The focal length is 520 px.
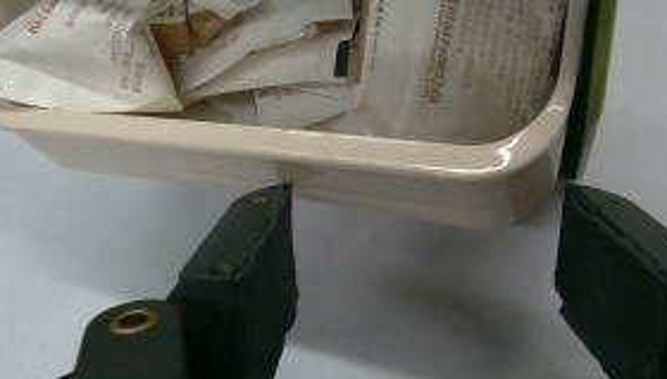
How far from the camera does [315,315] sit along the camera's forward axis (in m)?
0.144

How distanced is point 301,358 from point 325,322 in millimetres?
11

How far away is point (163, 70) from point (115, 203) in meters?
0.082

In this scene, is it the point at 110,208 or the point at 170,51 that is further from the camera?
the point at 110,208

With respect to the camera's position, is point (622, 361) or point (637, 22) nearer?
point (622, 361)

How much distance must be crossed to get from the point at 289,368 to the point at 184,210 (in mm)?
69

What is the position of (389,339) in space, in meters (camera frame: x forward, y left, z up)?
(0.133, -0.015, -0.039)

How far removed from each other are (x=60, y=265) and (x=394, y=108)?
13.7 cm

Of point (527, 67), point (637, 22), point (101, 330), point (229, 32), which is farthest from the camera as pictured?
point (637, 22)

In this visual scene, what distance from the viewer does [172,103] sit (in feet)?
0.422

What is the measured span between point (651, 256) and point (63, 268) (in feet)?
0.586

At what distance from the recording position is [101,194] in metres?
0.197

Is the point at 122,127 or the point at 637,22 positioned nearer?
the point at 122,127

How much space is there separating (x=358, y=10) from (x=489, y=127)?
0.041 meters

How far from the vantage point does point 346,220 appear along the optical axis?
0.156 m

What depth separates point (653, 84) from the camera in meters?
0.146

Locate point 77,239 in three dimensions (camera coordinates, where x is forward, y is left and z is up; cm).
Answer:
(18.9, 8.8, -1.7)

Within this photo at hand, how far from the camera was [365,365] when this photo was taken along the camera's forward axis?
13.1 cm

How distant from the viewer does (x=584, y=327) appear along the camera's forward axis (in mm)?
84

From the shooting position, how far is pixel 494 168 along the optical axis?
0.078 meters

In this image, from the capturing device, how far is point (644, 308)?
6.8cm

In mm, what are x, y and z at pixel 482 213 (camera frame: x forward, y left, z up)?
(83, -24, -4)

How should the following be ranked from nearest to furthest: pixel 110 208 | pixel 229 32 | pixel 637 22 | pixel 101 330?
1. pixel 101 330
2. pixel 229 32
3. pixel 637 22
4. pixel 110 208
